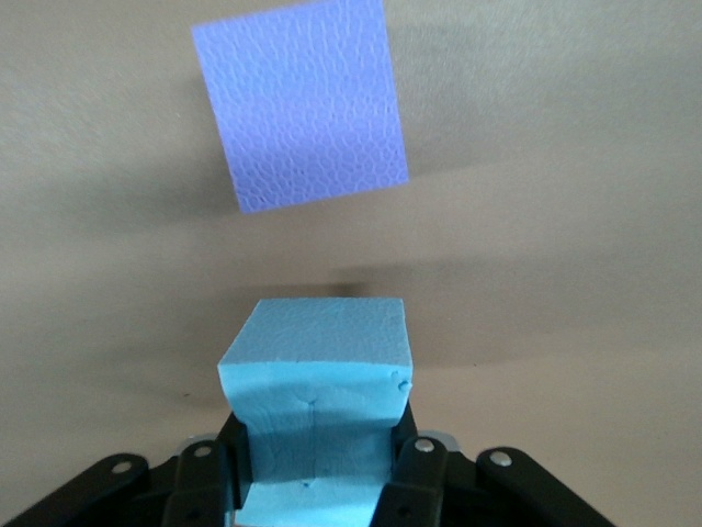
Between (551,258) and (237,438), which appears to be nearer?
(237,438)

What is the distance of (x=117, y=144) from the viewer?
19.9 centimetres

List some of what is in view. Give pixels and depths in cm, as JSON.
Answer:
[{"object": "purple block", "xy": [302, 108], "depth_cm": 14.2}]

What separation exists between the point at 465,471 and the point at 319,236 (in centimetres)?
13.3

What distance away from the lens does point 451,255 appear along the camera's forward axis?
0.710 feet

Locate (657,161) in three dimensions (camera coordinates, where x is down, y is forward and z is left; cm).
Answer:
(-4.9, 20.1, -14.5)

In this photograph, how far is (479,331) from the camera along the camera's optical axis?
0.755ft

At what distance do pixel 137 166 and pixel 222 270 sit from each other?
0.209 ft

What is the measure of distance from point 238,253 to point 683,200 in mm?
223

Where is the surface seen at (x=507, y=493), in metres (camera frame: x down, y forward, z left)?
(0.055, 0.101, -0.037)

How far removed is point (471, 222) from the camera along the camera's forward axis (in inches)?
8.30

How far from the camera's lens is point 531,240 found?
21.4cm

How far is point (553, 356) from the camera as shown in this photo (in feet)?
0.771

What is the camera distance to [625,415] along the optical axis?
0.248 metres

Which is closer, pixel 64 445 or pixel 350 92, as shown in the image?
pixel 350 92

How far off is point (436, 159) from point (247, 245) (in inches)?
4.01

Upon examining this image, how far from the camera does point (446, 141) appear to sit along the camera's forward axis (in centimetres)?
19.8

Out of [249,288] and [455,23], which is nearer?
[455,23]
